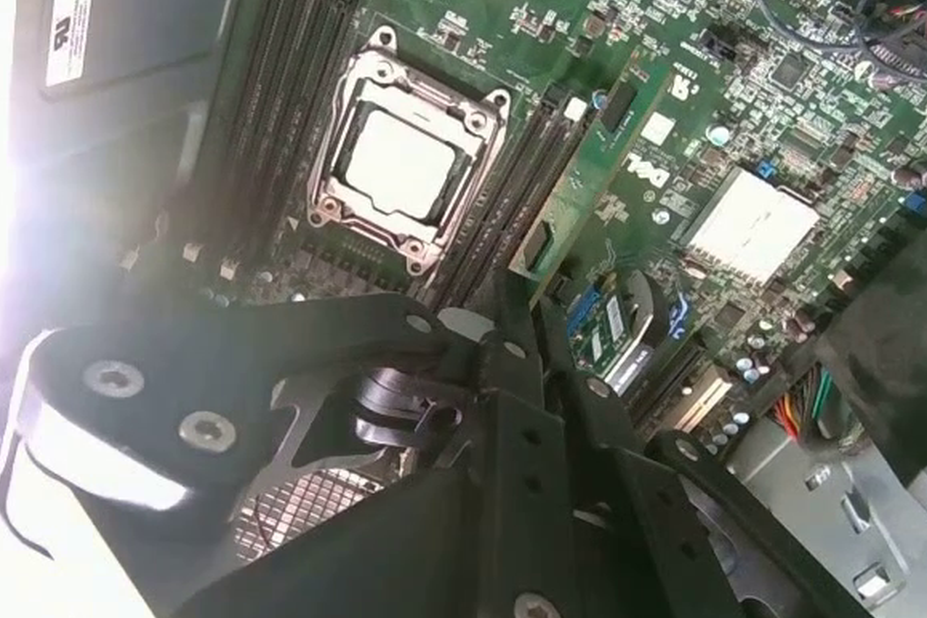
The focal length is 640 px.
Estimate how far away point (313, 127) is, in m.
0.296
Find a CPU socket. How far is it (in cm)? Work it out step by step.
Position in the image: (410, 146)
Edges: (361, 232), (437, 82)
Apparent size = sqrt((437 - 361)^2 + (232 - 82)^2) = 168 px
Real size: about 8.1 cm
Depth = focal length * real size / apparent size = 640 * 8.1 / 168 = 30.9 cm
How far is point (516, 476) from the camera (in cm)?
8.5
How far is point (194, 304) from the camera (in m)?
0.356
